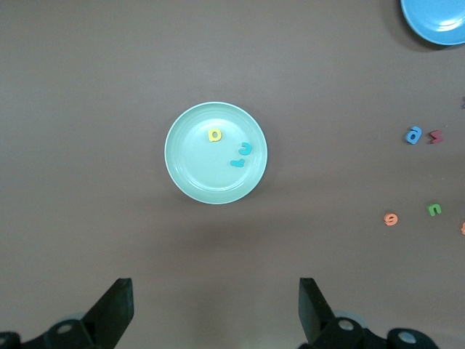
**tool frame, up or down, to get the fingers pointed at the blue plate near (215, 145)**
Up

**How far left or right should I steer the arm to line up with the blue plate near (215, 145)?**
Left 2.9 cm

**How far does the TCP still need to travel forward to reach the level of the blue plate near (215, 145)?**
Roughly 40.3 cm

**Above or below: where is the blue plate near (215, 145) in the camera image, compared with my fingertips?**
Above

